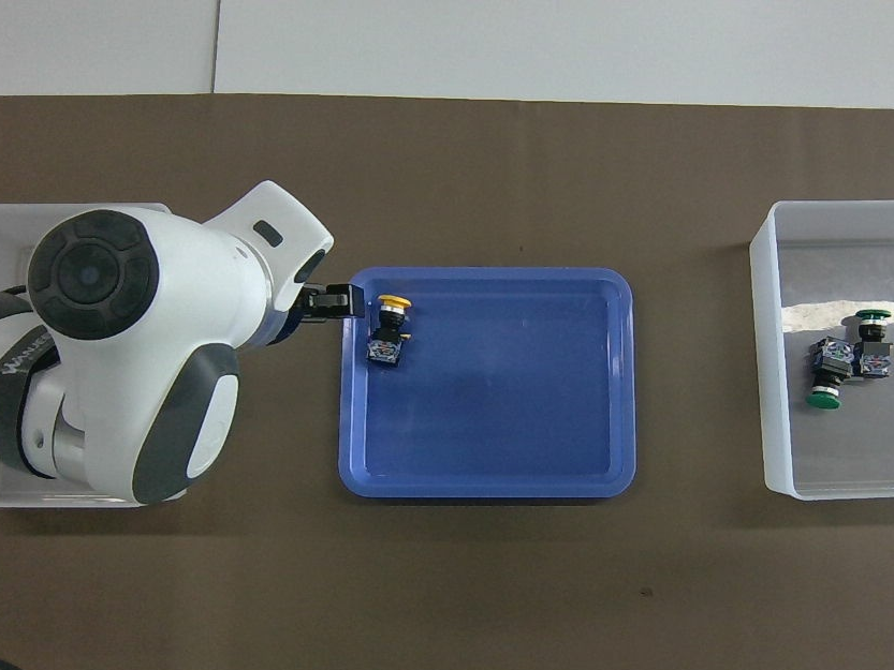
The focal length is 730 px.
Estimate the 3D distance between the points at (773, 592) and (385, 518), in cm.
45.8
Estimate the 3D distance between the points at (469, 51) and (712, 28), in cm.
31.6
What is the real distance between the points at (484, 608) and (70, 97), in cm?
82.0
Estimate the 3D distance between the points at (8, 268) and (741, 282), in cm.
88.6
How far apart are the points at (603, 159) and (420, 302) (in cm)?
29.4
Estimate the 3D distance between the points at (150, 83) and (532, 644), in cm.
84.0
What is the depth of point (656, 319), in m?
0.89
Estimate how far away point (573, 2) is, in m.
0.96
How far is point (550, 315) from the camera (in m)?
0.89
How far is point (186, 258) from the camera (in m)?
0.41
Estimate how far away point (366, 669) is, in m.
0.83
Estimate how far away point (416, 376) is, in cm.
88.3
